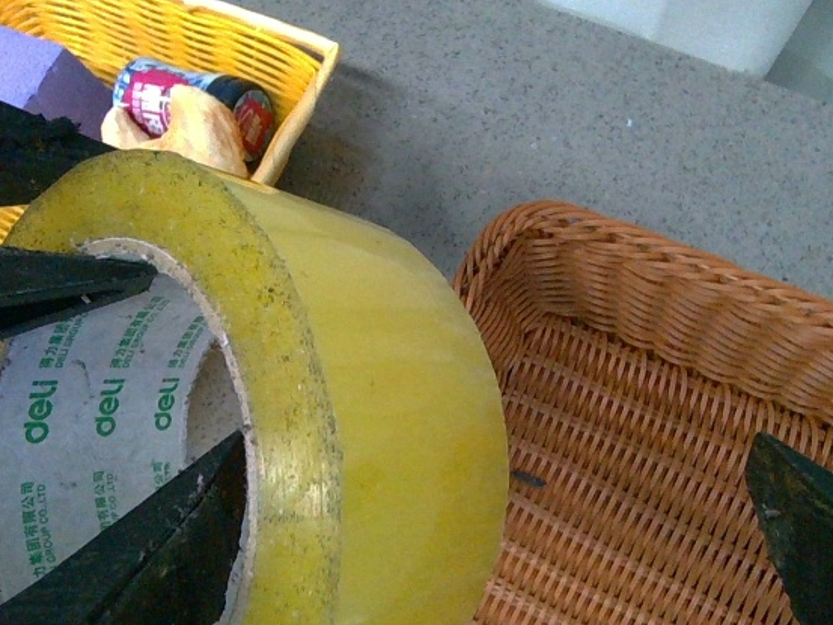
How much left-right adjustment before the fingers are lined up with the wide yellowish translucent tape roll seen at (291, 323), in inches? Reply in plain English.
I need to move sideways to line up with the wide yellowish translucent tape roll seen at (291, 323), and the move is 1.1 in left.

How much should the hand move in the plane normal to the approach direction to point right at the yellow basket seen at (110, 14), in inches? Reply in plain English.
The alignment correction needed for the yellow basket seen at (110, 14) in the end effector's frame is 8.6 in left and 1.8 in up.

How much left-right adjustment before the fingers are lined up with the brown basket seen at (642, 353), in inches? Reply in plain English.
I need to move sideways to line up with the brown basket seen at (642, 353), and the move is 3.8 in right.

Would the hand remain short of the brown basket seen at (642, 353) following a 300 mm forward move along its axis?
no

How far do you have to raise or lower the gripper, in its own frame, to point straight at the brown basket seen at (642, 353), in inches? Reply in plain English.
The up/down offset of the brown basket seen at (642, 353) from the tool axis, in the gripper's frame, is 3.9 in down.

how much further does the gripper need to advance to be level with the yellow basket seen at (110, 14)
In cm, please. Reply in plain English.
Counting only the direction the gripper points, the yellow basket seen at (110, 14) is ahead of the jaw tips by 35.0 cm.

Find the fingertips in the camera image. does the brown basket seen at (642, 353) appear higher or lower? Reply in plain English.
In the camera image, the brown basket seen at (642, 353) appears higher than the fingertips.

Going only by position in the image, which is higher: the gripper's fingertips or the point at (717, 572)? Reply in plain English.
In the image, the gripper's fingertips appear higher than the point at (717, 572).

